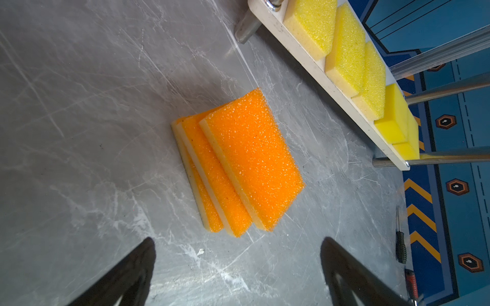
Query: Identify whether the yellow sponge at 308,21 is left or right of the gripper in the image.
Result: Right
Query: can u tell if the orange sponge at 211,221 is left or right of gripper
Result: Left
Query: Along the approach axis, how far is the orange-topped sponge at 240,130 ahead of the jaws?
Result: ~8.6 cm
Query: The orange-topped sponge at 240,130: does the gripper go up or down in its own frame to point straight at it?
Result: Up
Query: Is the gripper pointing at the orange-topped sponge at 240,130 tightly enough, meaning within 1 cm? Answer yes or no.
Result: No
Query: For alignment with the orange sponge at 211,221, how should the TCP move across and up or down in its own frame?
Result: Left 2.6 cm, down 5.2 cm
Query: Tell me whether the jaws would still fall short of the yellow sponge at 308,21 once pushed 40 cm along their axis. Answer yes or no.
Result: No
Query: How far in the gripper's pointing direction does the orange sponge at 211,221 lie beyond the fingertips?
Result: ~6.6 cm
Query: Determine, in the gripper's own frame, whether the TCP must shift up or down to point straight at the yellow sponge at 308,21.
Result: Up
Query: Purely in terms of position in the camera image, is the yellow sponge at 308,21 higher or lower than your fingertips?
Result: Higher
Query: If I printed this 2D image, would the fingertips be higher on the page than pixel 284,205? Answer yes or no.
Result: No
